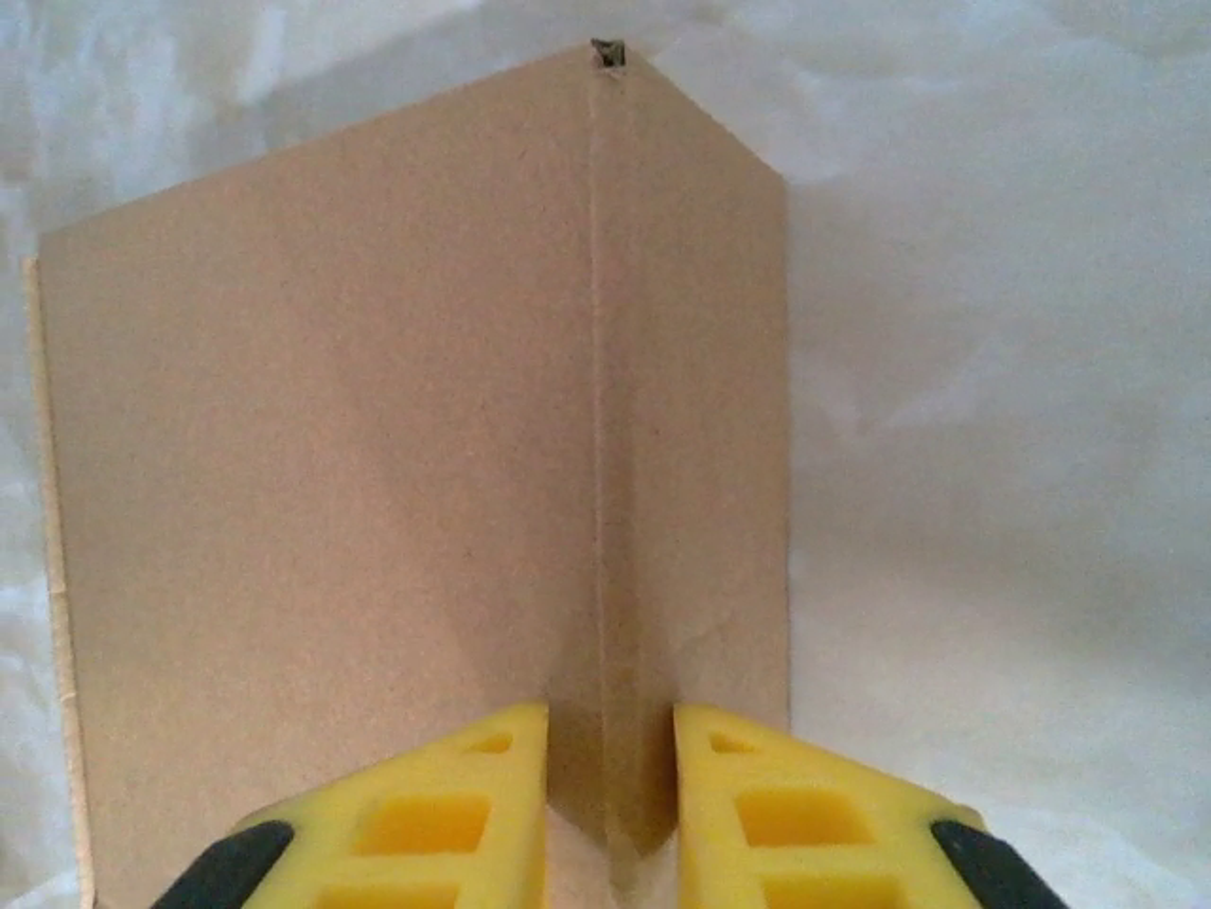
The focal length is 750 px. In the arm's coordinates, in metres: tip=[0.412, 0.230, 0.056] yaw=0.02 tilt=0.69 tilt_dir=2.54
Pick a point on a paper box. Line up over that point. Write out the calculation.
Paper box: pixel (413, 392)
Where the gripper would land: (610, 744)
Error right in the image ≈ -0.027 m
Error up in the image ≈ 0.044 m
Image right, in the arm's axes = (cos(yaw), sin(yaw)) = (cos(0.02), sin(0.02)) = (1.000, 0.020)
Image up, in the arm's axes = (-sin(yaw), cos(yaw)) = (-0.020, 1.000)
Move = error right * image right + error up * image up = -0.027 * (1.000, 0.020) + 0.044 * (-0.020, 1.000) = (-0.028, 0.043) m
Goal = tip + move = (0.412, 0.230) + (-0.028, 0.043) = (0.384, 0.273) m
Distance to move = sqrt((-0.028)^2 + 0.043^2) = 0.051 m
Lined up already (within 0.02 m)? 0.051 >= 0.02, so no
